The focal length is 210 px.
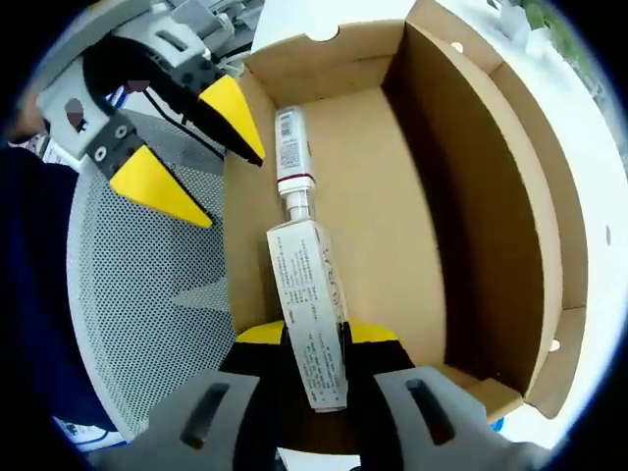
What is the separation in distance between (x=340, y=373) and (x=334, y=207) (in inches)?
5.00

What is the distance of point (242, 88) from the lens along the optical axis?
13.0cm

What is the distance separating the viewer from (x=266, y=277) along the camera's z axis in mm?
130

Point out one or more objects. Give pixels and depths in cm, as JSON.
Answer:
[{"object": "tube", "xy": [292, 147], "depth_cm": 16.2}]

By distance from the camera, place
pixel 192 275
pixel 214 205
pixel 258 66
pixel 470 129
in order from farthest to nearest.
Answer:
pixel 214 205 > pixel 192 275 > pixel 258 66 > pixel 470 129

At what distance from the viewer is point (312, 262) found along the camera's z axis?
0.359 feet

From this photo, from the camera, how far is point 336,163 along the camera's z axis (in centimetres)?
18.0

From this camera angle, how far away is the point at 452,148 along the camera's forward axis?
0.391 feet

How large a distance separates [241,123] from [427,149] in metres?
0.16

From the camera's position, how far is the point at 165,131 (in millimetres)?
163

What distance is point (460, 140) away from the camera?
0.347 feet

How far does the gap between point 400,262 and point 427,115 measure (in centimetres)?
13.0

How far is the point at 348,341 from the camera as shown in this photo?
0.09 m

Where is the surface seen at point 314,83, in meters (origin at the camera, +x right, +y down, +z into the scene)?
(0.000, -0.153, 0.174)

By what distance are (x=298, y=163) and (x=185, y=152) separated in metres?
0.14

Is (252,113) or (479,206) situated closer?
(479,206)

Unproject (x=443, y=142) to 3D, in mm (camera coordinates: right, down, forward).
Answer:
(102, -71, 131)
